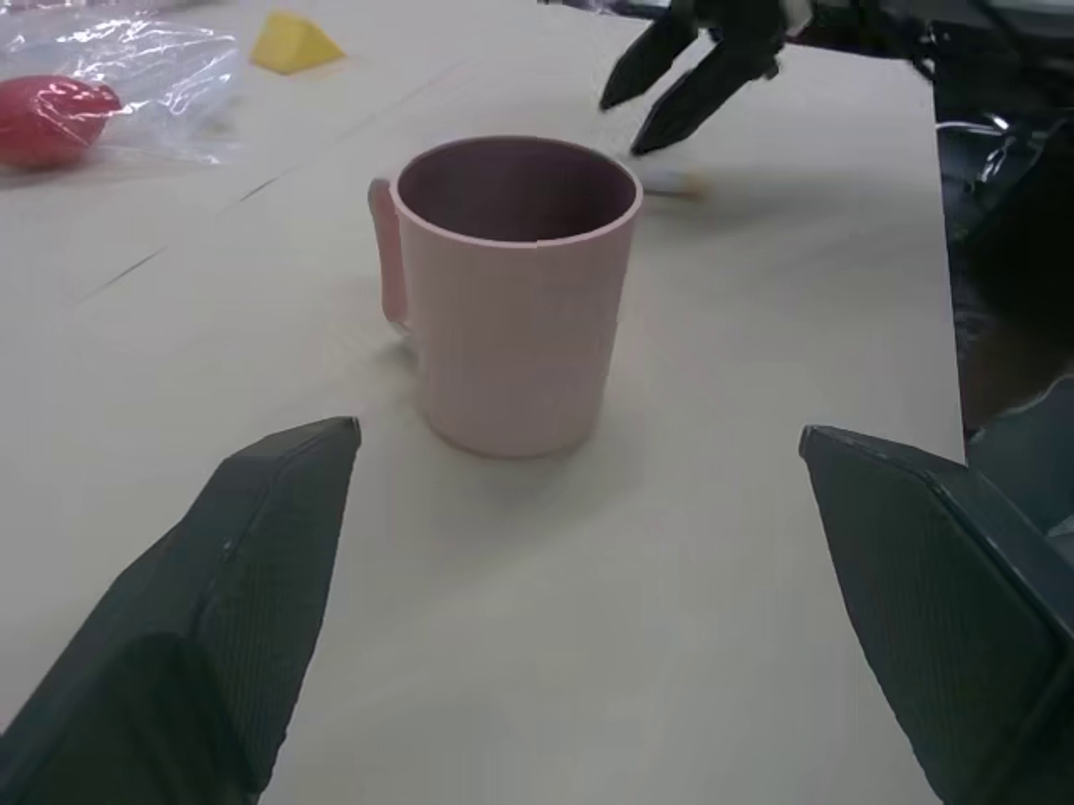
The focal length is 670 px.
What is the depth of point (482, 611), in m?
0.197
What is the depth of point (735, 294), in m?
0.324
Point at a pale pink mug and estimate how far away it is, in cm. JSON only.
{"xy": [534, 259], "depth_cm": 18.5}
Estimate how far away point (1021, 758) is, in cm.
6.0
